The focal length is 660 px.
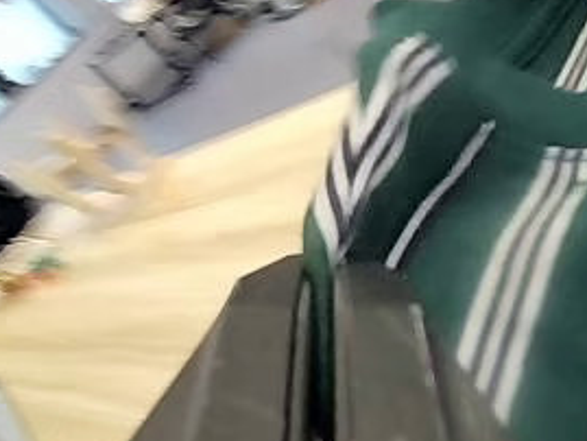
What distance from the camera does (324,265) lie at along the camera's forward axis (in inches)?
3.69

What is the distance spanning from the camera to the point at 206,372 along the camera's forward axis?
0.069 m

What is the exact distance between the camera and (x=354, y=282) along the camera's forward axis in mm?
81

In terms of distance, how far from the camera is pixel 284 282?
8.3 centimetres

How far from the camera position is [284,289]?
0.082m

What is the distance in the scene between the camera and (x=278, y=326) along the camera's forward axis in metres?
0.074
